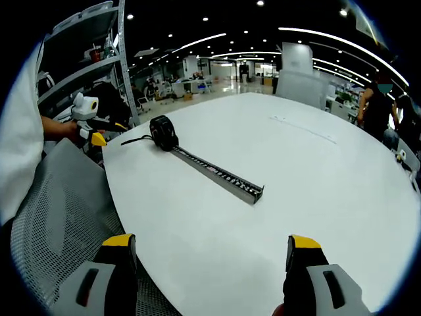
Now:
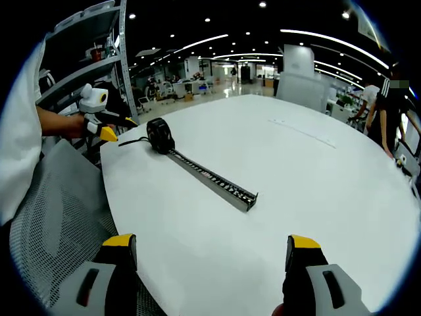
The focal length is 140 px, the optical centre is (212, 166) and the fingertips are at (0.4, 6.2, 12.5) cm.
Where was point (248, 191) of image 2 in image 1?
[254, 184]
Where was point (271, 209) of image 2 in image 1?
[277, 201]
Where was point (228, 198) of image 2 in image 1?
[235, 191]
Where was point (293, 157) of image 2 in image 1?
[296, 152]
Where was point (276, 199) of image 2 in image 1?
[281, 191]
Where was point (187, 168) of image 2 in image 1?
[192, 164]
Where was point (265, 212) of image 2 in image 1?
[271, 204]
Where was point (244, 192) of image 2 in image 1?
[250, 185]
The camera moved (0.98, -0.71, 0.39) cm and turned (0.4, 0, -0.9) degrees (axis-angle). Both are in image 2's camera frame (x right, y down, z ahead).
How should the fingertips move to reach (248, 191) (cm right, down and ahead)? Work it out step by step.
In image 1: (254, 184)
Lens distortion: small
Without the rotation = (254, 184) rotated by (-0.4, 0, 0.9) degrees = (254, 186)
Parallax in x = 254 - 248 = 6 px, too small to triangulate
Depth ≈ 20.9 cm
Right of the camera ≈ 5.5 cm
Down from the camera ≈ 3.9 cm
From the fingertips = (right, down, depth) - fingertips = (5.5, 3.9, 20.9) - (0.4, 6.2, 12.5) = (5.1, -2.3, 8.4) cm
If I closed now, would that point be between the fingertips? no
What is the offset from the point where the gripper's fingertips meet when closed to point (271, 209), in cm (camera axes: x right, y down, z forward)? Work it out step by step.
In image 1: (277, 201)
Lens distortion: small
Without the rotation = (277, 201) rotated by (-0.4, 0, 0.9) degrees = (277, 203)
Parallax in x = 277 - 271 = 6 px, too small to triangulate
Depth ≈ 18.3 cm
Right of the camera ≈ 8.5 cm
Down from the camera ≈ 6.2 cm
From the fingertips = (right, down, depth) - fingertips = (8.5, 6.2, 18.3) - (0.4, 6.2, 12.5) = (8.1, 0.0, 5.8) cm
If I closed now, would that point be between the fingertips? no
